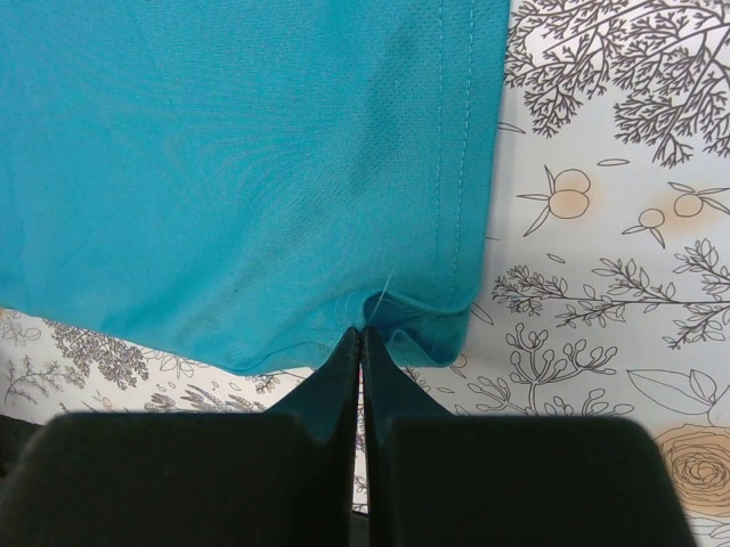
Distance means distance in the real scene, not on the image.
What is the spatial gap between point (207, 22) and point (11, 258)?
0.204 meters

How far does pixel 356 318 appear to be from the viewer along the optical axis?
172 mm

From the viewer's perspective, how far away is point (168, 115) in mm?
175

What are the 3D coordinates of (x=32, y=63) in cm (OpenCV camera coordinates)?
(-14.6, -9.4, 19.4)

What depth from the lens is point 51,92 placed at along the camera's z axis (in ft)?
0.647

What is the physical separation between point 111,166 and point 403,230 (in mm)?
140

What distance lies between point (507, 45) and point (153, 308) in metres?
0.197

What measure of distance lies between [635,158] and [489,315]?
6.6 cm

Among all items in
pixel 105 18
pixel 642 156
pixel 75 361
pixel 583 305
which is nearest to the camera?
pixel 642 156

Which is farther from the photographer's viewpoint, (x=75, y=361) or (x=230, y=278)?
(x=75, y=361)

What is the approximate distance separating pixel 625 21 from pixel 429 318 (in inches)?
4.14

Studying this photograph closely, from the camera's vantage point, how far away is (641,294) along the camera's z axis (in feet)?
0.443

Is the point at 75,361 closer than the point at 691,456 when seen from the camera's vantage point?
No

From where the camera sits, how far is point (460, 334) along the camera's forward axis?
6.46 inches

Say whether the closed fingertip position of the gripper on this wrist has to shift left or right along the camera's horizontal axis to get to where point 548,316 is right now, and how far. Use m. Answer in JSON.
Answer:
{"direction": "right", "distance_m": 0.062}

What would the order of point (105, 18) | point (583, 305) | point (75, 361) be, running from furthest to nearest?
point (75, 361), point (105, 18), point (583, 305)

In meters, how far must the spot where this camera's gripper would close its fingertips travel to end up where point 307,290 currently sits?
0.043

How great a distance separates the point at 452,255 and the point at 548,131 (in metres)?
0.048

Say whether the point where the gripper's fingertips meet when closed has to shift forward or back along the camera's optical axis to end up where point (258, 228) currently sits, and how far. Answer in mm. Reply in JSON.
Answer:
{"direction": "forward", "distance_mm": 29}

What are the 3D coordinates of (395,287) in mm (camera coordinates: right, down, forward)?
(11, 3, 167)

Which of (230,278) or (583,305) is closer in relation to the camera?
(583,305)

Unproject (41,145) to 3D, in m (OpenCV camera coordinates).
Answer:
(-0.157, -0.065, 0.215)

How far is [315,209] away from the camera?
6.52 inches

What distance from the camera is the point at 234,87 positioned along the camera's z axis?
15.9 centimetres

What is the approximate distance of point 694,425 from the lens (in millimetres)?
144

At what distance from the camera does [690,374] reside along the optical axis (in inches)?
5.45

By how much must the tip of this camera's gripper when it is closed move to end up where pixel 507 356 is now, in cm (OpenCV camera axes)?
(5.2, 0.9, 1.2)
